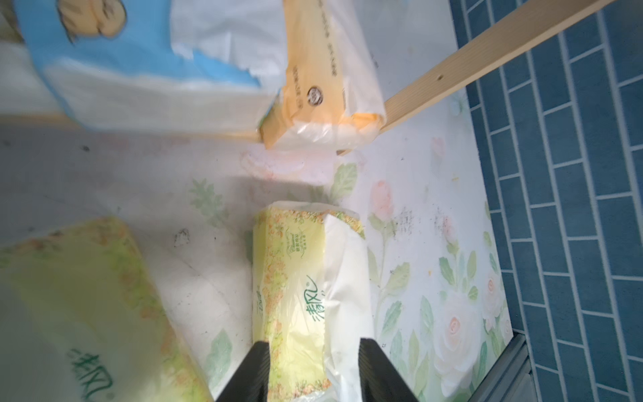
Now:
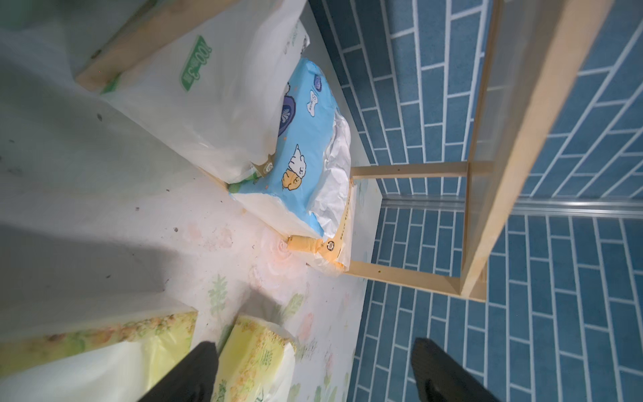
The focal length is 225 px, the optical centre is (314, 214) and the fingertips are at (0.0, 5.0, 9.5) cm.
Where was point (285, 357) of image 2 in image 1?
[332, 233]
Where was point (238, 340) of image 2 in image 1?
[259, 240]
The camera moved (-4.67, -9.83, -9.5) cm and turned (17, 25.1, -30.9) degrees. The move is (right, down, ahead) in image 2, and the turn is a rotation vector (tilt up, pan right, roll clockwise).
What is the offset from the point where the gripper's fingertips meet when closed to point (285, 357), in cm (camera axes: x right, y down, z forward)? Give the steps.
In image 1: (332, 233)
Lens distortion: small
Corrected for the turn = (332, 233) rotated by (-17, -25.1, 30.9) degrees = (197, 285)
Parallax in x = 197 - 285 = -88 px
Pixels from centre = 197 - 314 = -117 px
Depth = (focal length × move right - pixels from centre × move ahead) / parallax = (225 × (-4.67) - (-117) × (-9.5)) / (-88) = (-1050.75 - 1111.5) / (-88) = -2162.25 / (-88) = 24.6 cm
Right of the camera ≈ -3.1 cm
Down from the camera ≈ 14.5 cm
From the fingertips = (right, down, depth) - fingertips = (-3.1, 14.5, 24.6) - (0.0, 5.0, 9.5) = (-3.1, 9.5, 15.1) cm
Between the fingers? no
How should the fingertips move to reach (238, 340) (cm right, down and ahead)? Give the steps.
In image 1: (259, 240)
Lens distortion: small
Corrected for the turn = (259, 240) rotated by (-17, -25.1, 30.9) degrees = (99, 249)
Parallax in x = 99 - 238 = -139 px
Pixels from centre = 99 - 314 = -215 px
Depth = (focal length × move right - pixels from centre × move ahead) / parallax = (225 × (-4.67) - (-215) × (-9.5)) / (-139) = (-1050.75 - 2042.5) / (-139) = -3093.25 / (-139) = 22.3 cm
Right of the camera ≈ -7.5 cm
Down from the camera ≈ 11.7 cm
From the fingertips = (right, down, depth) - fingertips = (-7.5, 11.7, 22.3) - (0.0, 5.0, 9.5) = (-7.5, 6.7, 12.8) cm
Between the fingers? no
